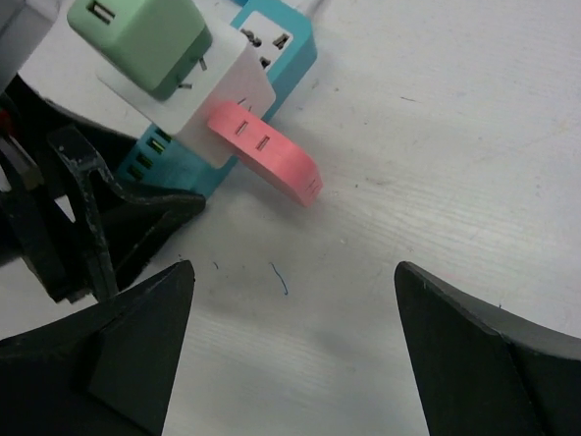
1. Which is the more faraway one, the pink plug at [270, 155] or the point at [554, 92]? Answer in a sentence.
My answer is the point at [554, 92].
2. Measured from the camera, is the point at [90, 19] farther than the point at [283, 198]? True or false?
false
3. Quick one: depth of the point at [580, 96] in centimeters? Answer in a sentence.
It's 23.1 centimetres away.
4. Quick one: depth of the point at [272, 25] in centimeters? Answer in a sentence.
I'd estimate 23.5 centimetres.
